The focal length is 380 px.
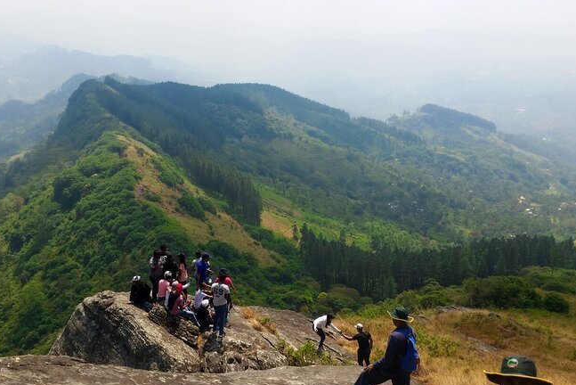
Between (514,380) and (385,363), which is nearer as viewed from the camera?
(514,380)

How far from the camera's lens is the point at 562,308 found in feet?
207

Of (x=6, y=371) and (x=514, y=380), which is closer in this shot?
(x=514, y=380)

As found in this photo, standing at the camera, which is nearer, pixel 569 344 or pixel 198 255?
pixel 198 255

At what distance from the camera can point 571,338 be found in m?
43.8

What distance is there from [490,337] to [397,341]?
1347 inches

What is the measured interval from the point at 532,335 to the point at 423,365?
27698mm

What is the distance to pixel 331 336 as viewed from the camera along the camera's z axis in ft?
76.5

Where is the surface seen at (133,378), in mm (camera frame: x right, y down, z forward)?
(-4874, 5891, 11821)

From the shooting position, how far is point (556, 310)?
206ft

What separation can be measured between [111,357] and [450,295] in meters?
70.2

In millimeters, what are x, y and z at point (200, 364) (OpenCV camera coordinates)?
(-3802, 7523, 16311)

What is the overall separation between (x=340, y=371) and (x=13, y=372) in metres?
11.9

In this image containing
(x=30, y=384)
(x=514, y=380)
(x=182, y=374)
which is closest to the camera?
(x=514, y=380)

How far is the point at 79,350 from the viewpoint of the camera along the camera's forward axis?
64.4 ft

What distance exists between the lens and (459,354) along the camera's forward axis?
2459 centimetres

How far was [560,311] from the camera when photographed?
62.8 metres

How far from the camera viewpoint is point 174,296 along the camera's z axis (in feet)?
60.8

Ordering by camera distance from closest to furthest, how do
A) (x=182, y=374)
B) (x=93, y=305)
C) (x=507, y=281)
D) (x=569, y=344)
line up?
(x=182, y=374), (x=93, y=305), (x=569, y=344), (x=507, y=281)

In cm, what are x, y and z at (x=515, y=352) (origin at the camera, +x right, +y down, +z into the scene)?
(2043, 1447, 3423)

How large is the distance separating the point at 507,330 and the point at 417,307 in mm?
22644

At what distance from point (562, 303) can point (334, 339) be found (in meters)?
60.0

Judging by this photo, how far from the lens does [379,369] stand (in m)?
10.5
